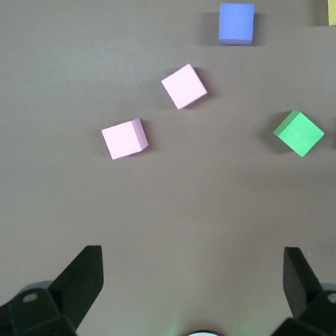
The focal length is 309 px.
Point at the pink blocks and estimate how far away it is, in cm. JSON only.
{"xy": [124, 138], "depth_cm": 58.1}
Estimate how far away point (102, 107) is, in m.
0.63
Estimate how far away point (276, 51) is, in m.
0.60
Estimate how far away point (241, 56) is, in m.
0.61
